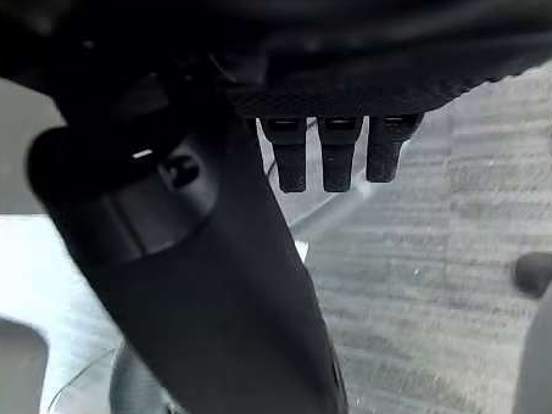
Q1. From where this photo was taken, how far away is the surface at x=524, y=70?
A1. Looks like 63 millimeters.

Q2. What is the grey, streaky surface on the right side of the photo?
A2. The floor

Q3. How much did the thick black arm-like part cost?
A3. The photo can't tell us what that part cost.

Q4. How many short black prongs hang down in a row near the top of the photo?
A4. Three

